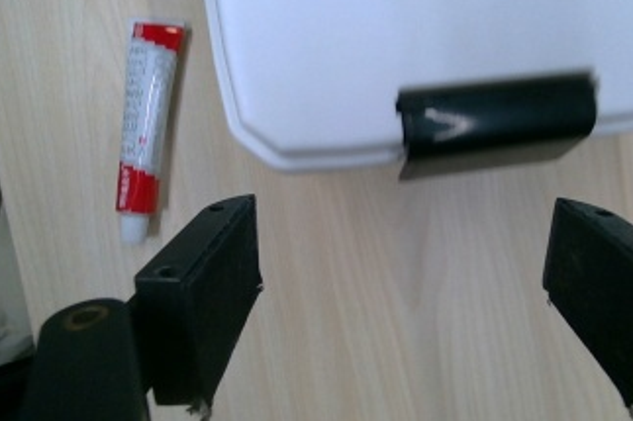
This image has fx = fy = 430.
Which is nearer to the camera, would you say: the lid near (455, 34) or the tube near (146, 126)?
the lid
